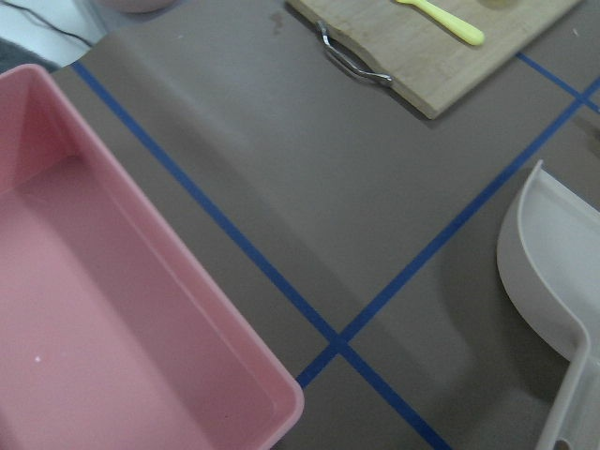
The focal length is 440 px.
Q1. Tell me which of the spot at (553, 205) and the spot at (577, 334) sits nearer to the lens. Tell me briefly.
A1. Going with the spot at (577, 334).

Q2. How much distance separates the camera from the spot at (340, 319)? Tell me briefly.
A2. About 36.6 cm.

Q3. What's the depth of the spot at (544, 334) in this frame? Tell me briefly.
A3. About 36.4 cm from the camera.

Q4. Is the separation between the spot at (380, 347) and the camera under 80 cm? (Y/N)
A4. Y.

